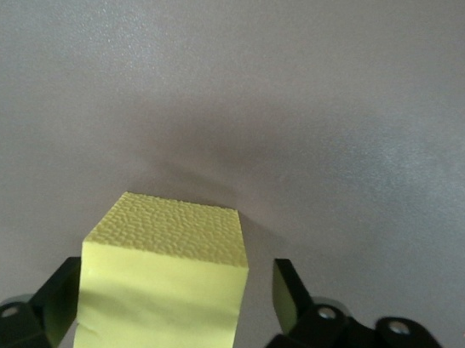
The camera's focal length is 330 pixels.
Q: Based on the wrist camera image, which vertical direction must the end effector shift to point directly at the yellow block near x=166, y=274?
(A) up
(B) down
(A)
